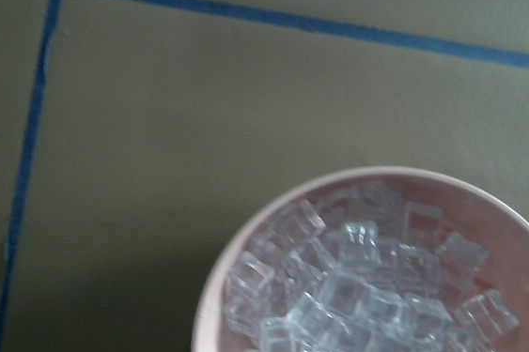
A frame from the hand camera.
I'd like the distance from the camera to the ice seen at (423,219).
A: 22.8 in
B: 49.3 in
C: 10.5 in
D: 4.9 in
C
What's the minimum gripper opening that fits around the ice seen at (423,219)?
0.9 in
